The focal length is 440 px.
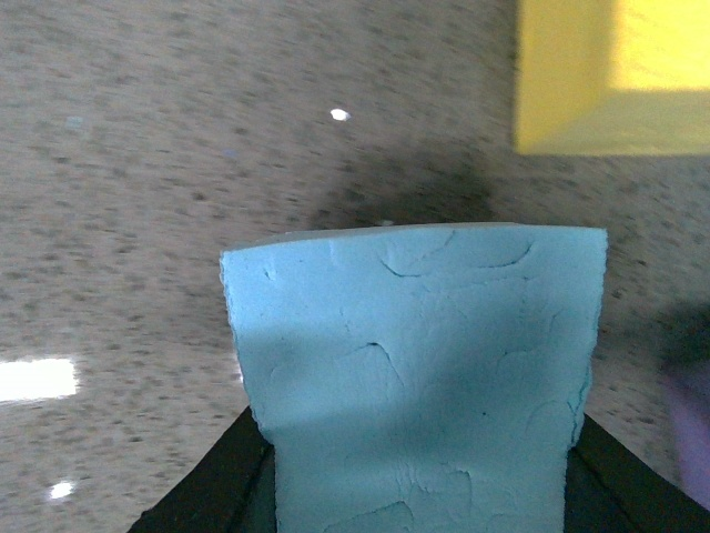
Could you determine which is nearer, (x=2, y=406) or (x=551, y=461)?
(x=551, y=461)

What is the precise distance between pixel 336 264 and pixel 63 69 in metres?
0.127

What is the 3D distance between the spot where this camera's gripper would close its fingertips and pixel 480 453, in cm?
3.2

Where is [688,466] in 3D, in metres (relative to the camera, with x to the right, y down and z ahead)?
(0.095, 0.056, 0.125)

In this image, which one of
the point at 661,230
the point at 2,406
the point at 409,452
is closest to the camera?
the point at 409,452

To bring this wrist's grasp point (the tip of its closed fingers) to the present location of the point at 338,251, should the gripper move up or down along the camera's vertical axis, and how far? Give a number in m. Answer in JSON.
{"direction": "up", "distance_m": 0.026}

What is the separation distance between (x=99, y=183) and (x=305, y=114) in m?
0.069

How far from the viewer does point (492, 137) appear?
0.124 metres

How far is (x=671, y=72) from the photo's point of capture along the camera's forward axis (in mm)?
60

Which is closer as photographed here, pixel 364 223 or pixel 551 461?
pixel 551 461

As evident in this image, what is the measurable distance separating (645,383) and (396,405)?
0.318 feet

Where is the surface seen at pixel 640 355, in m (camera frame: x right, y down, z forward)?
(0.082, 0.024, 0.127)

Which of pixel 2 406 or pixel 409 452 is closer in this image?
pixel 409 452

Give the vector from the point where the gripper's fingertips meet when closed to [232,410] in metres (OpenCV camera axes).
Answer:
(-0.048, 0.022, 0.042)

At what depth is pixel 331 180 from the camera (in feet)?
0.428

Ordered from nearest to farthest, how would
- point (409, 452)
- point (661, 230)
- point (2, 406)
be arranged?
1. point (409, 452)
2. point (661, 230)
3. point (2, 406)

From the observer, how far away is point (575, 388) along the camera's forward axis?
70 mm

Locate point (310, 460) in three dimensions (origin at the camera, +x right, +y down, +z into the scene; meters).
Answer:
(-0.008, 0.031, 0.073)

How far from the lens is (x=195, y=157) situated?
134 millimetres

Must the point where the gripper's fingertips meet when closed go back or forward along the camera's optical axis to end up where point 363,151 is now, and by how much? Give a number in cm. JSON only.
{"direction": "forward", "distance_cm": 2.8}

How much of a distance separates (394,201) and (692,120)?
0.232 ft

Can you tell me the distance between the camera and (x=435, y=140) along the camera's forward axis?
0.126 metres

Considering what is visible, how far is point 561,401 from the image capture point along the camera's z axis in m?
0.071

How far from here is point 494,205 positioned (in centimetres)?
12.6

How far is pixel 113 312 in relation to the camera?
0.468ft

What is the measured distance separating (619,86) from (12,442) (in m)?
0.202

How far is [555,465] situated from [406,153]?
0.287 ft
